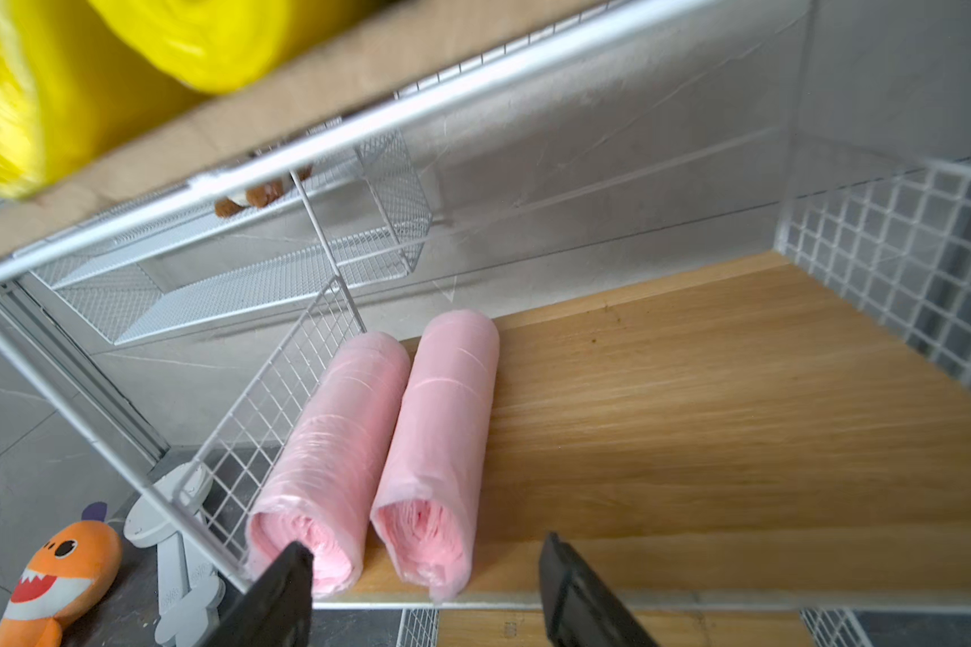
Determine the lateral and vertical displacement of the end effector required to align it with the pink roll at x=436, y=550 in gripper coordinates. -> 0.1 cm to the right, 5.2 cm down.
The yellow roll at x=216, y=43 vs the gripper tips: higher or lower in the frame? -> Higher.
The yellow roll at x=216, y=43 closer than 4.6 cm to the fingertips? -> No.
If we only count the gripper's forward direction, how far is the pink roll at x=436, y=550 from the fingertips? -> Approx. 4.0 cm.
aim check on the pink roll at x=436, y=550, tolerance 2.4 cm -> No.
